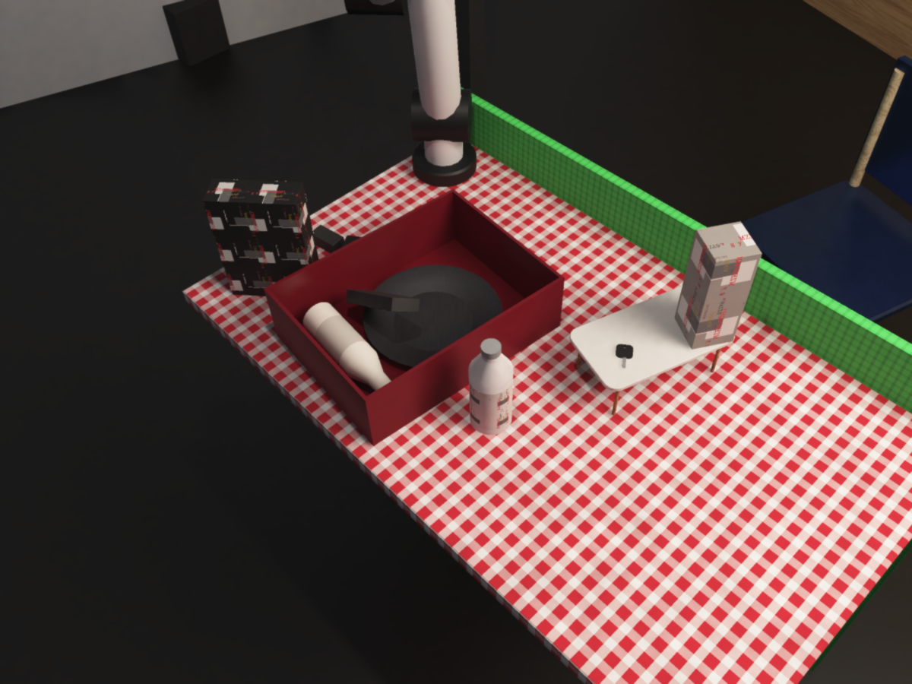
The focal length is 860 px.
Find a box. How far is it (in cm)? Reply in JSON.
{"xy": [717, 284], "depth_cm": 125.1}
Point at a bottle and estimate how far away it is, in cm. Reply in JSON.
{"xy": [490, 389], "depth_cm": 128.0}
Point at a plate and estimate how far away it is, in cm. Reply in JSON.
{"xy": [438, 315], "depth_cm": 153.2}
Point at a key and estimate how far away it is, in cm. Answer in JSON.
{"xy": [624, 353], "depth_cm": 135.5}
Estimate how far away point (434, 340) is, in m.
1.494
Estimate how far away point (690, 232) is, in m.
1.519
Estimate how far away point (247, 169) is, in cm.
329.3
